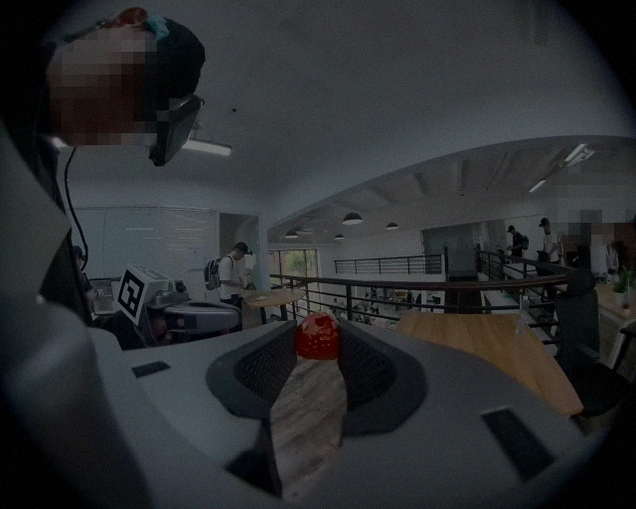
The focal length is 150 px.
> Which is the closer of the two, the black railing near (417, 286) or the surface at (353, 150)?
black railing near (417, 286)
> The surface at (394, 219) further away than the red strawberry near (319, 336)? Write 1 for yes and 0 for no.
1
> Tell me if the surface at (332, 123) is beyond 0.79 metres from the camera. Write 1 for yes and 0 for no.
1
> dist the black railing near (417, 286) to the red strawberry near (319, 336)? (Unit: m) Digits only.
1.18
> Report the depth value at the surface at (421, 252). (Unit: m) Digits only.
4.02
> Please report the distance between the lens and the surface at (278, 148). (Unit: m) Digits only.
1.93
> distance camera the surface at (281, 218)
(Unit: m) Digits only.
2.09
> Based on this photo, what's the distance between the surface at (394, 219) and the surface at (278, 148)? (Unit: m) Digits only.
3.90
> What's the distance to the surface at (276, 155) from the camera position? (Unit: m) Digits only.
2.05
